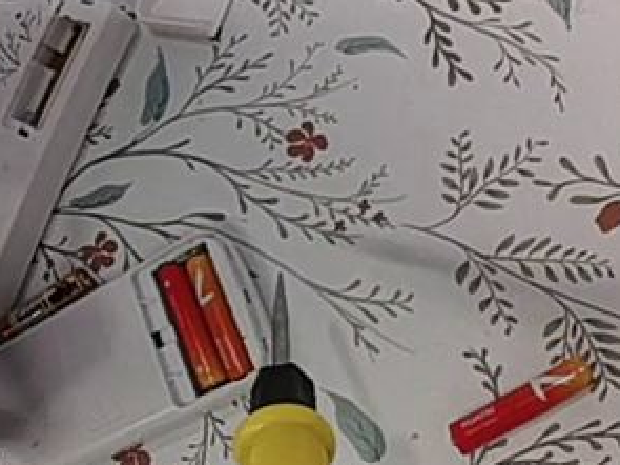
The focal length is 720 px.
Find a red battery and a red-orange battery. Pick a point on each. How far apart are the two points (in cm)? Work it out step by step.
Red battery: at (566, 379), depth ~ 18.1 cm
Red-orange battery: at (202, 274), depth ~ 22.8 cm
Gap across the image ~ 10.6 cm
Depth gap = 22.8 - 18.1 = 4.7 cm
Total distance = sqrt(gap across the image**2 + depth gap**2) = sqrt(10.6**2 + 4.7**2) = 11.6 cm
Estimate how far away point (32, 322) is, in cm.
26.7
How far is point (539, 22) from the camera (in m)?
0.216
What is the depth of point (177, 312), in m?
0.227
